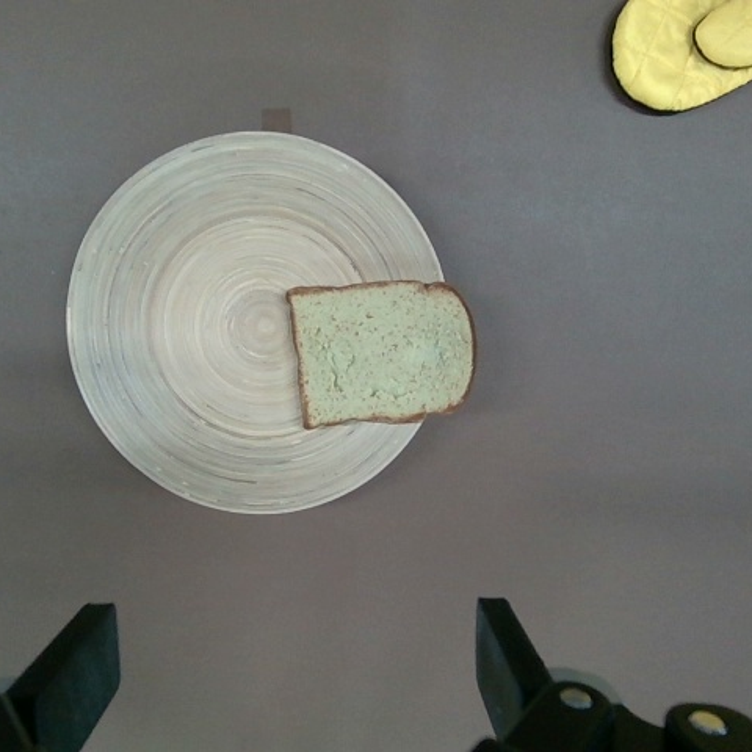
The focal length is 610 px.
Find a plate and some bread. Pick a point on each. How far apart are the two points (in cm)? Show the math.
Plate: at (179, 347), depth: about 50.7 cm
Bread: at (379, 353), depth: about 47.4 cm
Offset in the image plane: about 16.5 cm
Depth offset = 50.7 - 47.4 = 3.3 cm
Straight-line distance = sqrt(offset in the image plane^2 + depth offset^2) = sqrt(16.5^2 + 3.3^2) = 16.8 cm
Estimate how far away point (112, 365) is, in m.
0.49
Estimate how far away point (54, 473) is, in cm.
54.1
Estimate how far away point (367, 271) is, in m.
0.49
